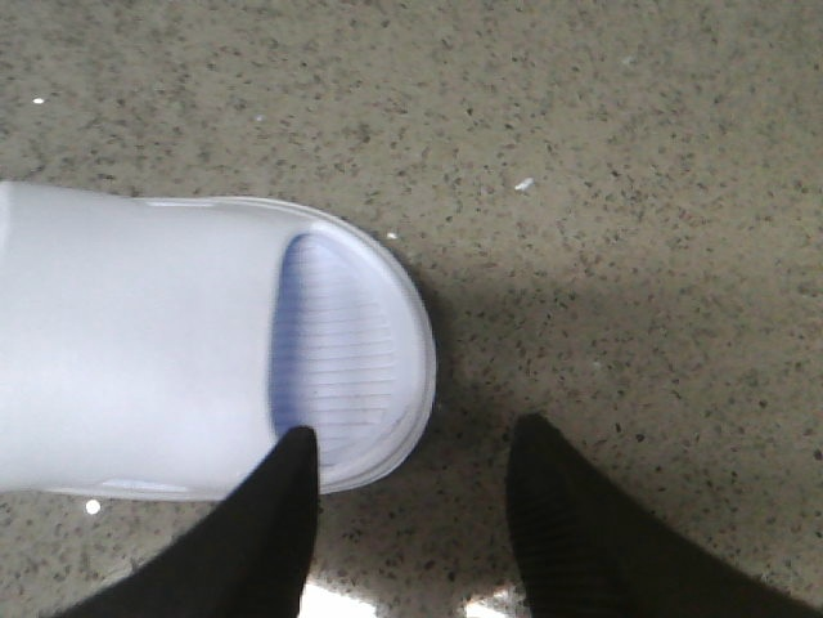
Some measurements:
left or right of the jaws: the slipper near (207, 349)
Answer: Left
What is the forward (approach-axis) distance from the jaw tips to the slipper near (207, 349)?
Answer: About 6.2 cm
